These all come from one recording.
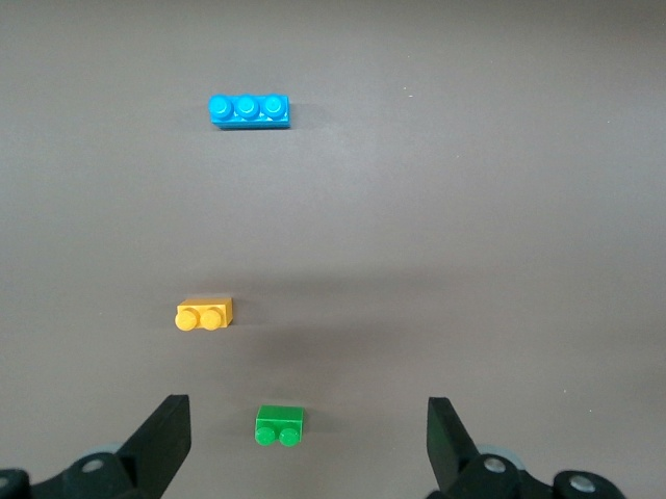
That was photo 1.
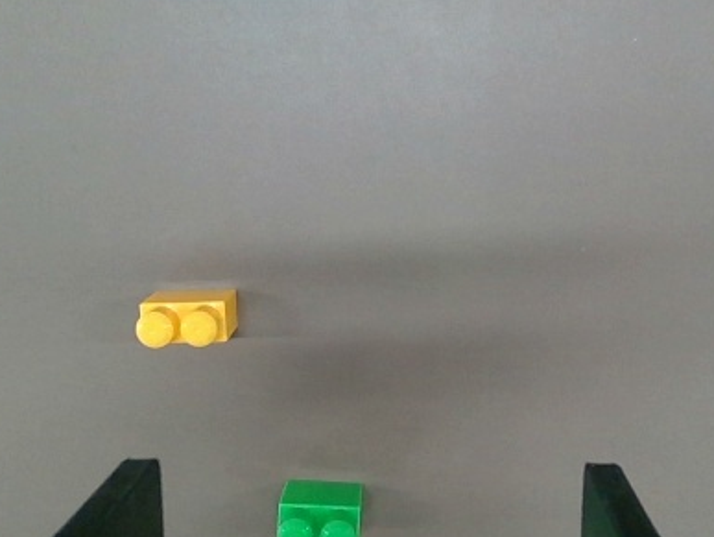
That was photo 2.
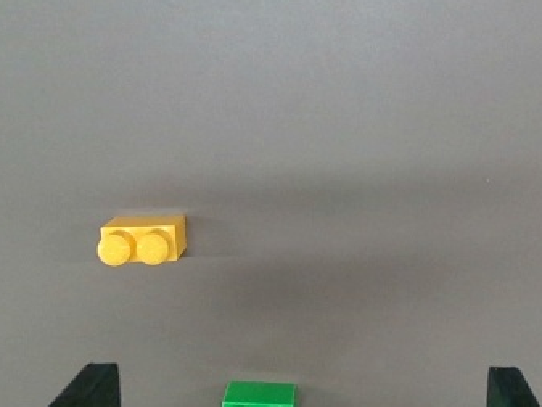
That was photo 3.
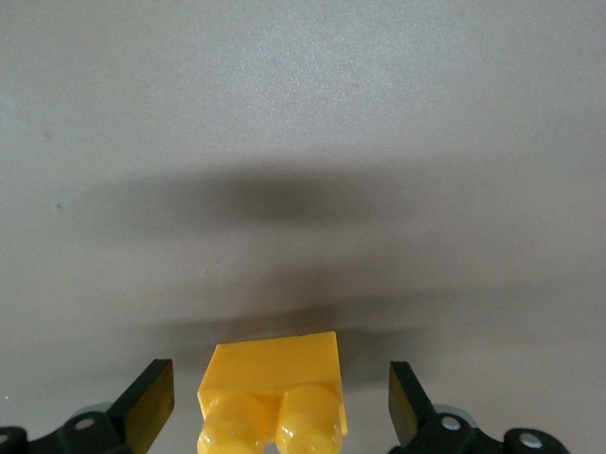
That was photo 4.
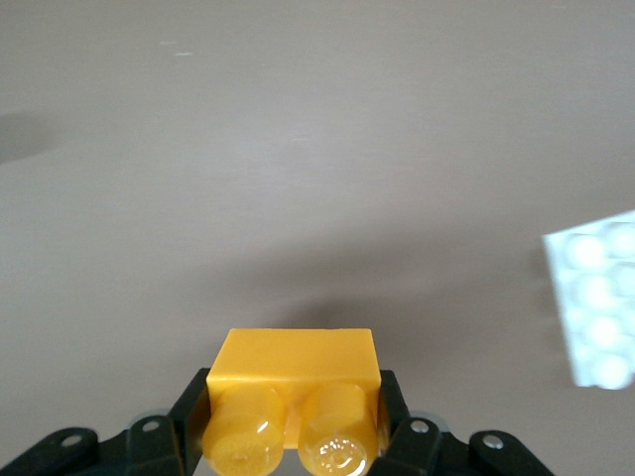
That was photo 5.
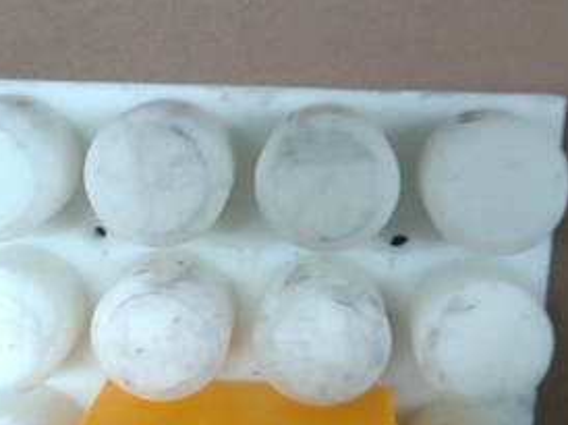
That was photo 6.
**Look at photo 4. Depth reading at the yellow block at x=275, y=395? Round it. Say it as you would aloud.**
Sixteen centimetres

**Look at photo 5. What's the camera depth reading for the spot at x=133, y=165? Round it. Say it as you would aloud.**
Twenty-eight centimetres

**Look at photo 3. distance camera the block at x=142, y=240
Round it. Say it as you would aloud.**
Fifty-three centimetres

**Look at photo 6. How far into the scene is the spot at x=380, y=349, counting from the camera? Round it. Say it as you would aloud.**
Sixteen centimetres

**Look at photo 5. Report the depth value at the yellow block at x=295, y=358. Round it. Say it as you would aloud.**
Fifteen centimetres

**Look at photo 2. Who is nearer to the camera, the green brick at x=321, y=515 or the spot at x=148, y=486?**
The spot at x=148, y=486

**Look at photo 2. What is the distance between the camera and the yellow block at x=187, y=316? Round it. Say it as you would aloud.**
Fifty-two centimetres

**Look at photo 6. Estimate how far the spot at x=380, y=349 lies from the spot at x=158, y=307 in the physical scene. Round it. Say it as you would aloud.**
Four centimetres

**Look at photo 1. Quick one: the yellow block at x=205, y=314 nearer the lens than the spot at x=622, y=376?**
Yes

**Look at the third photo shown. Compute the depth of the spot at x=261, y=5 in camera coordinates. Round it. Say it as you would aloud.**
Fifty-three centimetres

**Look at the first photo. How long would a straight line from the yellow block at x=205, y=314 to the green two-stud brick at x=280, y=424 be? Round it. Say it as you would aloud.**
Nineteen centimetres

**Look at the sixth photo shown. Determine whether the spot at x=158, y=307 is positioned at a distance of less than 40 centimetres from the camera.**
Yes

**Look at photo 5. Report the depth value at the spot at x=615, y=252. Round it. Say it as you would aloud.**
Twenty-eight centimetres

